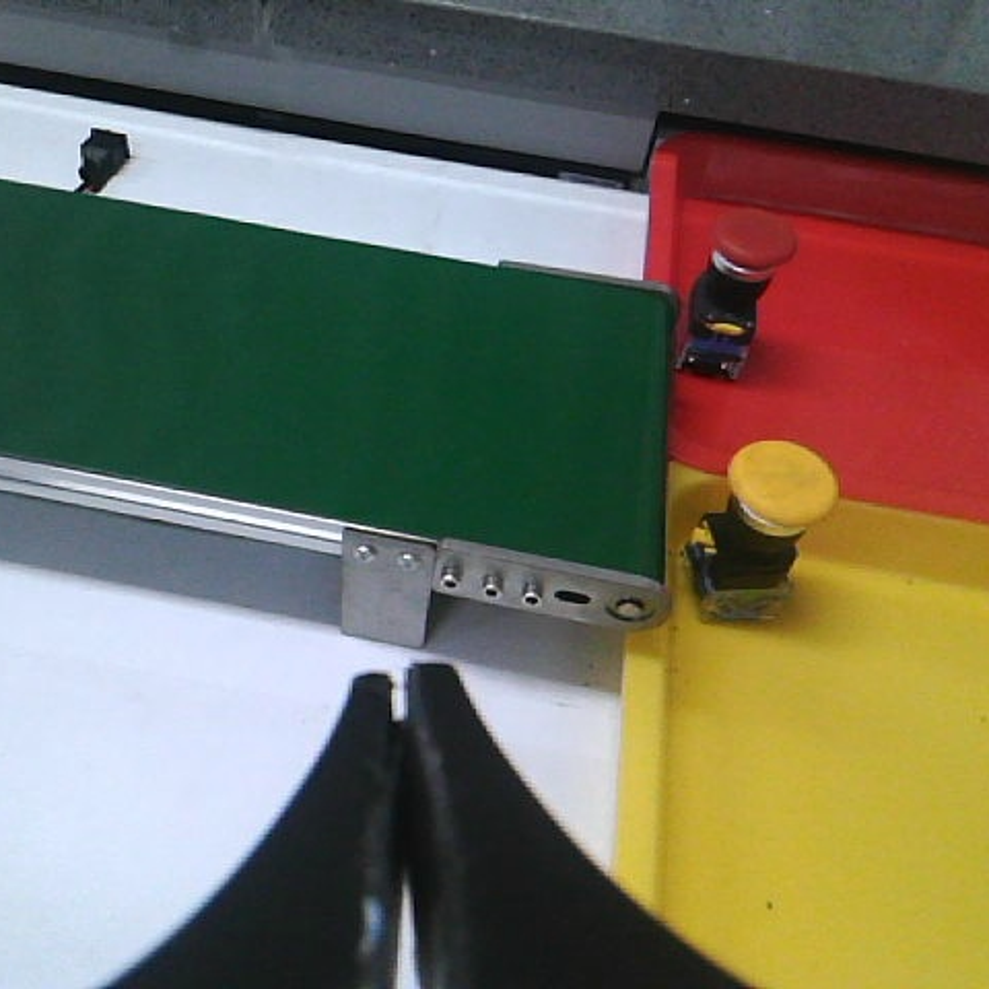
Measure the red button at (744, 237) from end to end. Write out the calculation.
True size ≈ 3.4 cm
Edge pixels: (716, 230), (794, 250)
Apparent size = √((794 - 716)² + (250 - 230)²) = 81 px
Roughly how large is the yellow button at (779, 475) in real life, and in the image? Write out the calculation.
True size ≈ 3.5 cm
Edge pixels: (761, 442), (807, 525)
Apparent size = √((807 - 761)² + (525 - 442)²) = 95 px
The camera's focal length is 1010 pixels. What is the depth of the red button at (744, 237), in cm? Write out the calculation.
Depth = focal length · true size / apparent size = 1010 · 3.4 / 81 = 42.4 cm
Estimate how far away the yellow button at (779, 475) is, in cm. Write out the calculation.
Depth = focal length · true size / apparent size = 1010 · 3.5 / 95 = 37.2 cm
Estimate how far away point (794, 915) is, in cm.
33.8
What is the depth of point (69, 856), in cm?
33.9
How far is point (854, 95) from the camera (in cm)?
52.0
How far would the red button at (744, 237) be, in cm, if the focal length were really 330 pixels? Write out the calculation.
Depth = focal length · true size / apparent size = 330 · 3.4 / 81 = 13.9 cm
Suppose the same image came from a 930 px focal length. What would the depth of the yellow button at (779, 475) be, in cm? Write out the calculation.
Depth = focal length · true size / apparent size = 930 · 3.5 / 95 = 34.3 cm
